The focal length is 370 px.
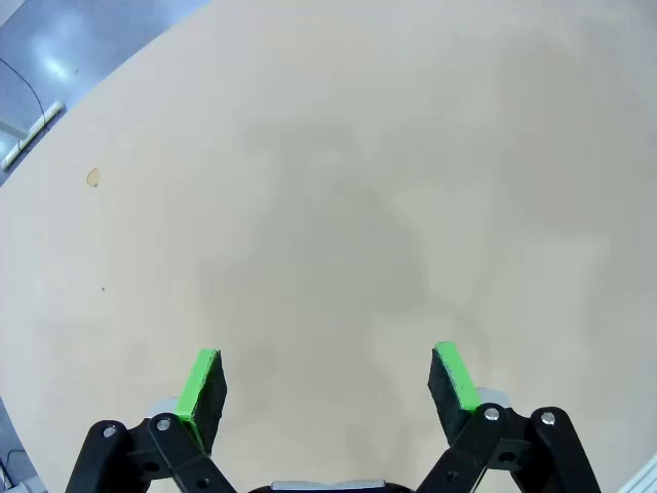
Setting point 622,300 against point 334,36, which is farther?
point 334,36

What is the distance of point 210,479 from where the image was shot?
7.9 centimetres

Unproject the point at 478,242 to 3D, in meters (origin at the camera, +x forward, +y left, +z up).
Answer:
(0.247, -0.106, 0.007)

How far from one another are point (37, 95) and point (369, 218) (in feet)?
7.07

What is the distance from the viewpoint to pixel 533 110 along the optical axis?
25.2 centimetres

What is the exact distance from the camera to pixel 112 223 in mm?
283

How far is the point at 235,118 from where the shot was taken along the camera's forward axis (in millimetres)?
280

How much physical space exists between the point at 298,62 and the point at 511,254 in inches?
8.84

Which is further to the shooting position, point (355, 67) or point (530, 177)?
point (355, 67)

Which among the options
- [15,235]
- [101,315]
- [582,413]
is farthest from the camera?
[15,235]

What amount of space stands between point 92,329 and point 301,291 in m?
0.19

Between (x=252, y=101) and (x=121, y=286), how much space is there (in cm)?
18.5

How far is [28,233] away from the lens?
0.974ft

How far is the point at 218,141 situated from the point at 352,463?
26.6 cm

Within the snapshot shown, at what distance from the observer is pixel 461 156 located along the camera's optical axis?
25.5 centimetres

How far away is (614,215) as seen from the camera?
0.23 m

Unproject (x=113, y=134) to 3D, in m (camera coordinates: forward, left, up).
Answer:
(0.295, 0.199, 0.110)

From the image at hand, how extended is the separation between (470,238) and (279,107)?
17.5 cm

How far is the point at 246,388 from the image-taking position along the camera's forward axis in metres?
0.25

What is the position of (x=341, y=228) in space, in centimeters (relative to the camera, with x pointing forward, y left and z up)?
(26.0, -0.9, 1.7)

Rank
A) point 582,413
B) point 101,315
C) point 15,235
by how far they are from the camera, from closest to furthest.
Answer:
point 582,413, point 101,315, point 15,235

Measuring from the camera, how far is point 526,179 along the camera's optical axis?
0.812 feet

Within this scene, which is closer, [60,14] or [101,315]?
[101,315]
